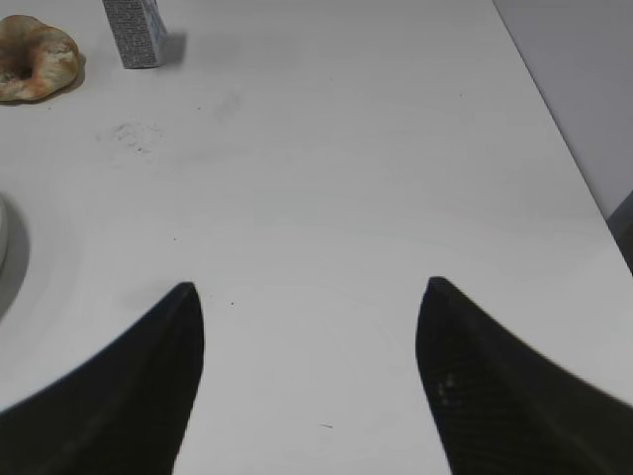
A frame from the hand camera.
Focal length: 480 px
Query: Is the point at (287, 54) out past 30 cm from the camera? True or false?
Result: True
Query: Along the viewing direction, how far away is the point at (458, 50)?
Result: About 55.5 cm
Query: Which is closer to the camera if you compare the point at (355, 397) and the point at (498, 226)?
Result: The point at (355, 397)
